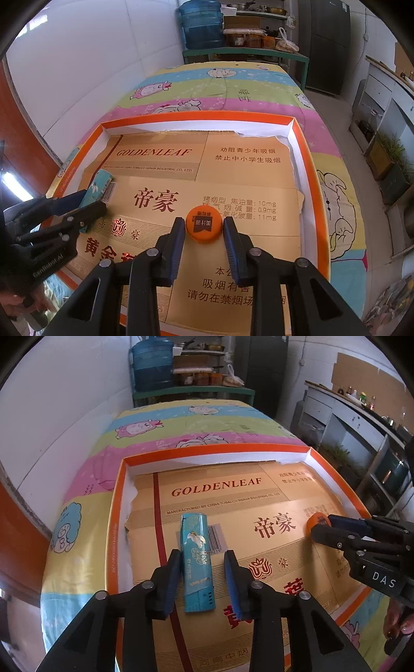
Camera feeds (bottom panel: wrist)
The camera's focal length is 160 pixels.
[INFO] the teal box at (197,563) width estimate: 0.8 in
[INFO] the teal box at (197,563)-the big shallow tray at (116,496) closer to camera: the teal box
